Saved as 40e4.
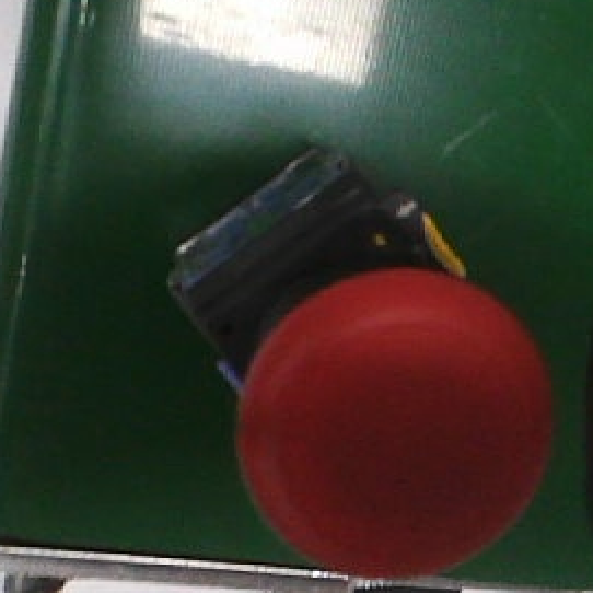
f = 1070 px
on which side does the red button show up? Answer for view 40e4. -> Right.
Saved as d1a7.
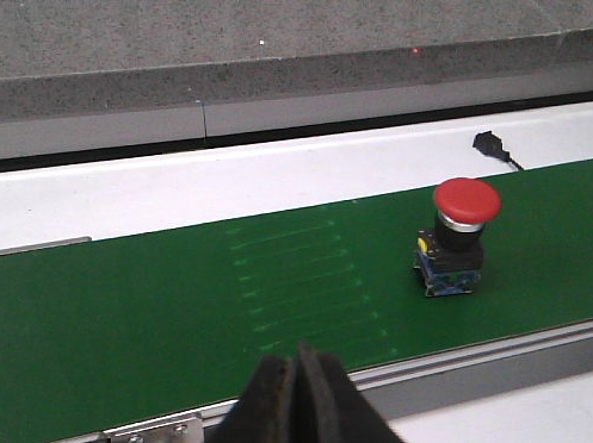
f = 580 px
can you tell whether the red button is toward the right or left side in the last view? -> Right.
